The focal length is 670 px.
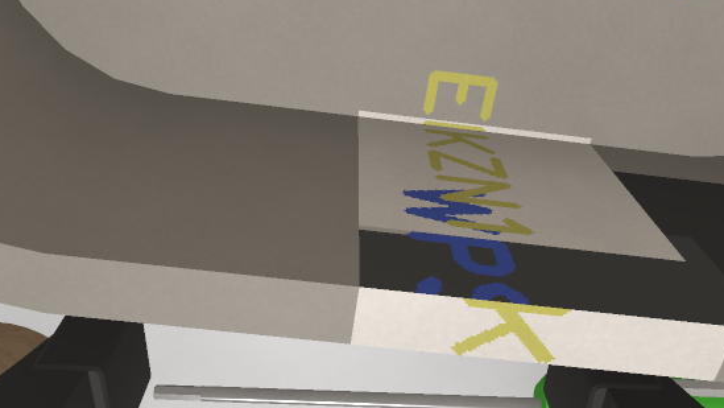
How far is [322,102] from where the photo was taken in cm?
11.8

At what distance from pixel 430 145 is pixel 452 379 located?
2.54 inches

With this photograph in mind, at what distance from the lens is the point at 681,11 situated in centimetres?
11.2

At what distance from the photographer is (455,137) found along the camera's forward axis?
11.6 centimetres

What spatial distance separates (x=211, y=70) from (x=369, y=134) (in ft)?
0.098

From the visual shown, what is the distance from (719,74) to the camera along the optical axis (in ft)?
0.383

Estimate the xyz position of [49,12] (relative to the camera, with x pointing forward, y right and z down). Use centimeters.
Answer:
(11.1, -5.2, -3.2)

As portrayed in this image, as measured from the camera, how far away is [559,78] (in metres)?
0.117

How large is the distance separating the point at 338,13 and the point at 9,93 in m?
0.052

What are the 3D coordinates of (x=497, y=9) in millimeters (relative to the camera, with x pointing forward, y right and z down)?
(111, 22, -32)

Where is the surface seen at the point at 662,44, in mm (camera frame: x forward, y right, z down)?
(114, 51, -27)

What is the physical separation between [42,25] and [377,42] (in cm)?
5.6

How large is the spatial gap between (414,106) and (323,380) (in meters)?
0.069

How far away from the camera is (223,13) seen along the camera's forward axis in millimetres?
111

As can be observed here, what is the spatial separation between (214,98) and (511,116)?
0.053 m

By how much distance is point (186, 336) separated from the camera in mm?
145

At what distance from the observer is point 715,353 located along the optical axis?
7.6 centimetres

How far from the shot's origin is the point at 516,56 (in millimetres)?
115
